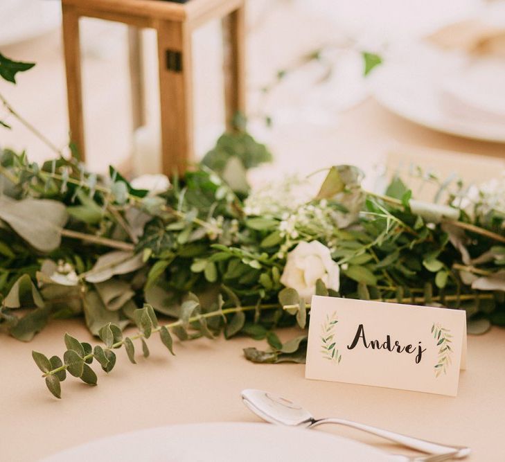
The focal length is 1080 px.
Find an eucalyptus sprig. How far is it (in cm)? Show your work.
Position in the image: (117, 340)
Opposite edges: (40, 369), (277, 305)
Span in pixels = sqrt((277 - 40)**2 + (369 - 305)**2) = 245 px
Physical span ~ 14.0 cm
Distance = focal length * physical span / span in pixels = 1080 * 14.0 / 245 = 61.7 cm
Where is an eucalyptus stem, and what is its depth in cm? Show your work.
Position in the image: (98, 240)
Opposite edges: (59, 231), (134, 249)
Span in pixels = sqrt((134 - 59)**2 + (249 - 231)**2) = 77 px
Physical span ~ 5.0 cm
Distance = focal length * physical span / span in pixels = 1080 * 5.0 / 77 = 70.1 cm
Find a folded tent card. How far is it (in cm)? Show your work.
Position in the image: (386, 344)
Opposite edges: (308, 336), (465, 354)
Span in pixels = sqrt((465 - 308)**2 + (354 - 336)**2) = 158 px
Physical span ~ 8.9 cm
Distance = focal length * physical span / span in pixels = 1080 * 8.9 / 158 = 60.8 cm
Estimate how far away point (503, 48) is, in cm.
97.8
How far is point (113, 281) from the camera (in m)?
0.68
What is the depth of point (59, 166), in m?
0.70
